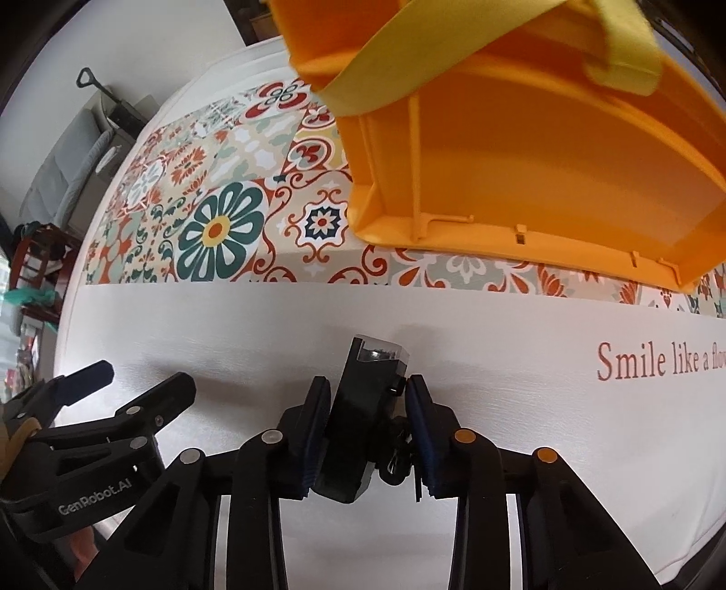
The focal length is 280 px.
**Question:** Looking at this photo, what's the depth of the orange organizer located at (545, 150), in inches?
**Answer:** I'd say 3.1 inches.

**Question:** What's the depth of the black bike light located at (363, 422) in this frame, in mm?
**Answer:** Looks like 100 millimeters.

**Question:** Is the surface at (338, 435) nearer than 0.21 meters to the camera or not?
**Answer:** yes

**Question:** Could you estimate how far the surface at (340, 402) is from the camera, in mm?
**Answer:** Looks like 103 millimeters.

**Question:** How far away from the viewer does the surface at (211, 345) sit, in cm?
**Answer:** Somewhere near 16.7 centimeters.

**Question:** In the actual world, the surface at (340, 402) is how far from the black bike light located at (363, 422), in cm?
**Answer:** approx 1.2 centimeters

